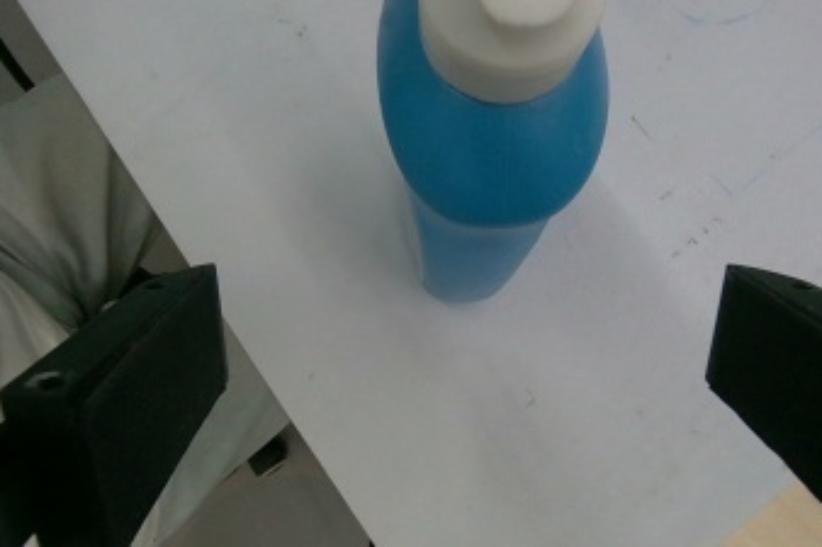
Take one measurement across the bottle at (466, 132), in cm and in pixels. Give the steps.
Real span ≈ 4.6 cm
Edges: (387, 132), (601, 132)
Span in pixels = 601 - 387 = 214 px
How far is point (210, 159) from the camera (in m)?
0.287
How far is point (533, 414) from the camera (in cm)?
25.8
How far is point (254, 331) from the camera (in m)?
0.270
